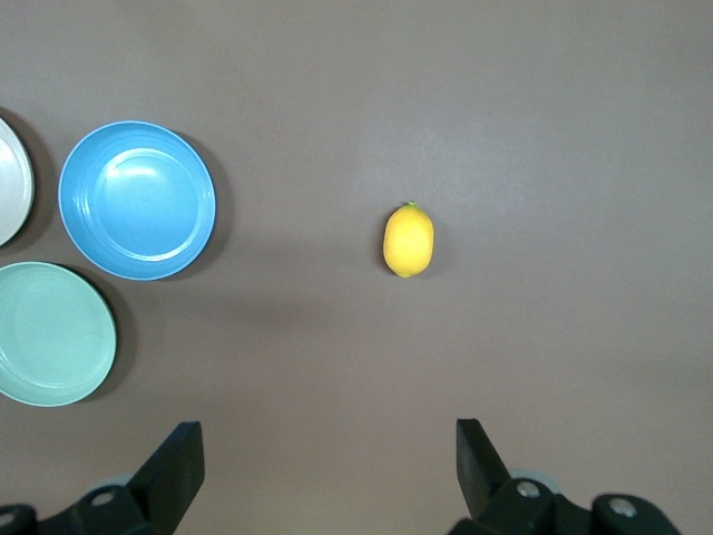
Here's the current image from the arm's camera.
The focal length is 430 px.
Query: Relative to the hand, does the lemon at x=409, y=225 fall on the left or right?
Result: Right.
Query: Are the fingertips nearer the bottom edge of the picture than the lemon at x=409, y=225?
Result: Yes.
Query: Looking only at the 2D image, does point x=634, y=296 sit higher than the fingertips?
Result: Yes.
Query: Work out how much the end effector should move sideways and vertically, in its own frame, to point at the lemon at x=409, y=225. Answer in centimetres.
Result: Right 7.2 centimetres, up 7.1 centimetres.
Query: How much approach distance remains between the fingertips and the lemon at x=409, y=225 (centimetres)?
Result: 34.7 centimetres.
